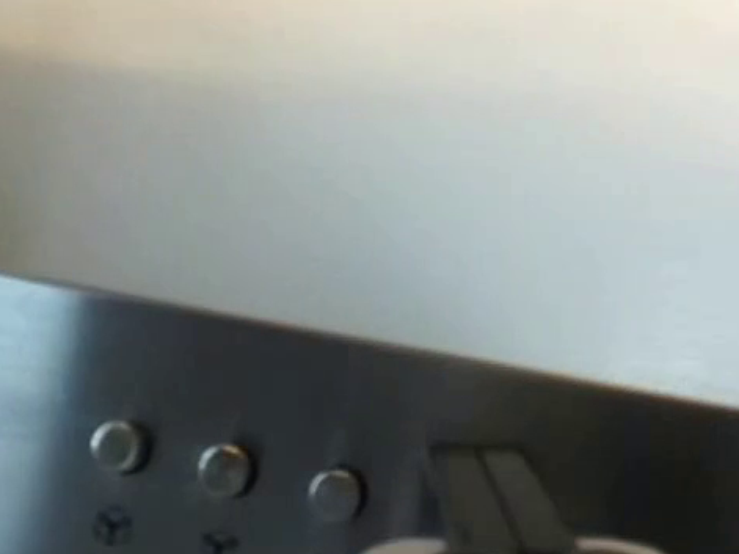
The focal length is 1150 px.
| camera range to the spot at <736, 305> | 64.0 cm |
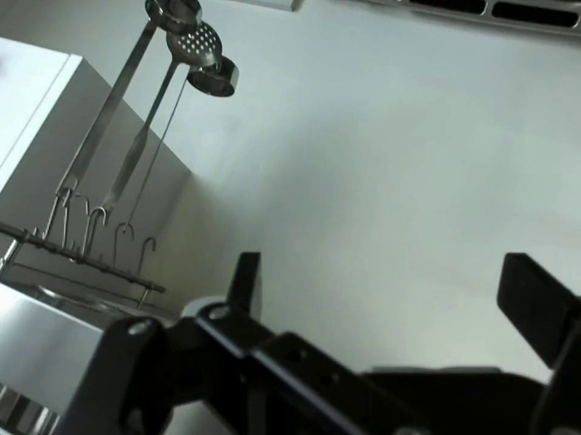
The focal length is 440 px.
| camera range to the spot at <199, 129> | 89.2 cm |
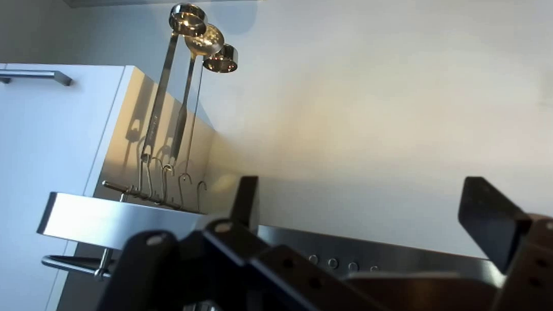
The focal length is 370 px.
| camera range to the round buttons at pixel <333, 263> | 32.8 cm |
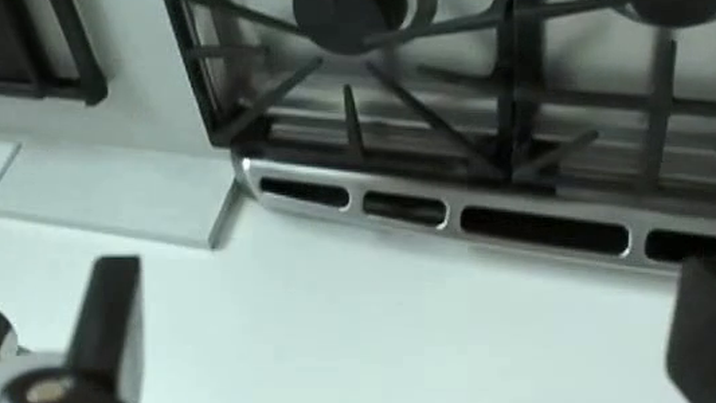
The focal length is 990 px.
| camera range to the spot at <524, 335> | 85.8 cm |
